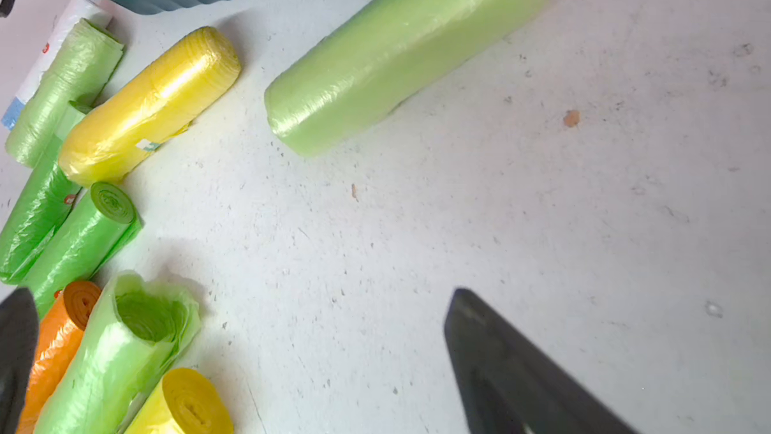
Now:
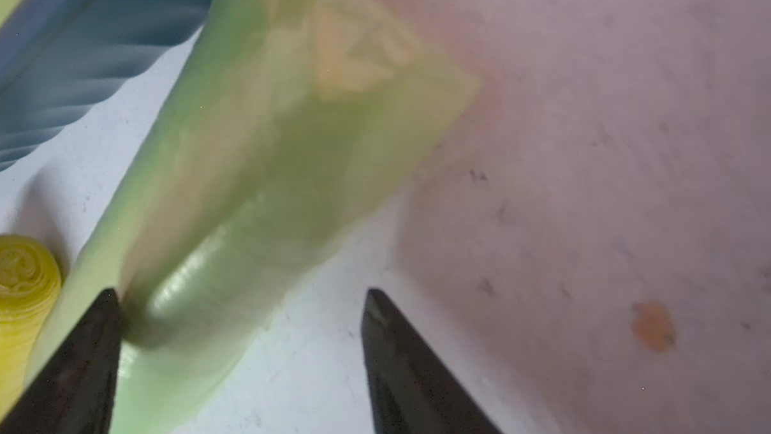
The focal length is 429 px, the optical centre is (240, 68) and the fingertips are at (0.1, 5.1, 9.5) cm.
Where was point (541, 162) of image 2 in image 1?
[552, 56]
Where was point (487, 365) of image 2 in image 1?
[497, 129]
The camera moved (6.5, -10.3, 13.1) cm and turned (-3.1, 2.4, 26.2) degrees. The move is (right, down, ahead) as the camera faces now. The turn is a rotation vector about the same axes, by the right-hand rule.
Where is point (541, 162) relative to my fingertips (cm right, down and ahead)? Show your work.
Match in image 1: (552, 56)
Lens distortion: small
With the camera's turn undone = (552, 56) rotated by (3.1, -2.4, -26.2) degrees = (488, -96)
Parallax in y = -96 - 162 = -258 px
Pixels from centre = -96 - 68 = -164 px
Depth = (focal length · move down - pixels from centre · move ahead) / parallax = (429 · (-10.3) - (-164) · 13.1) / (-258) = (-4418.7 - (-2148.4)) / (-258) = -2270.3 / (-258) = 8.8 cm
Right of the camera = (x - centre x) · depth / focal length = (541 - 240) · 8.8 / 429 = 6.2 cm
Down from the camera = (y - centre y) · depth / focal length = (162 - 68) · 8.8 / 429 = 1.9 cm
Offset = (right, down, depth) - fingertips = (6.2, 1.9, 8.8) - (0.1, 5.1, 9.5) = (6.1, -3.2, -0.7) cm
Would closing now pinch that exact spot? no
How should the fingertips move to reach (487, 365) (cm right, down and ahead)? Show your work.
Match in image 1: (497, 129)
Lens distortion: small
With the camera's turn undone = (497, 129) rotated by (3.1, -2.4, -26.2) degrees = (469, -8)
Parallax in y = -8 - 365 = -373 px
Pixels from centre = -8 - 68 = -76 px
Depth = (focal length · move down - pixels from centre · move ahead) / parallax = (429 · (-10.3) - (-76) · 13.1) / (-373) = (-4418.7 - (-995.6)) / (-373) = -3423.1 / (-373) = 9.2 cm
Right of the camera ≈ 5.3 cm
Down from the camera ≈ 5.9 cm
Offset = (right, down, depth) - fingertips = (5.3, 5.9, 9.2) - (0.1, 5.1, 9.5) = (5.2, 0.8, -0.3) cm
Would closing now pinch that exact spot? no
